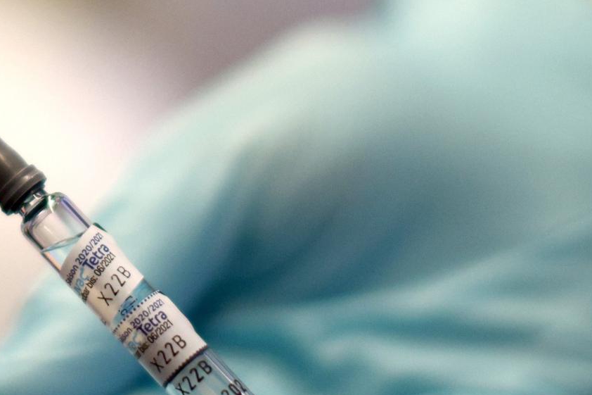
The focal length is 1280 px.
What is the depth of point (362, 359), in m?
0.215
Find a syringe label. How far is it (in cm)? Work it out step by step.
Position in the image: (129, 307)
Edge pixels: (74, 245), (183, 364)
Size in the image = sqrt((183 - 74)^2 + (364 - 245)^2) = 161 px
Physical size ≈ 2.2 cm
Depth = focal length * physical size / size in the image = 1280 * 2.2 / 161 = 17.5 cm
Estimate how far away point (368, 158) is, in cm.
22.9
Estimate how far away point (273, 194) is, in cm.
22.1
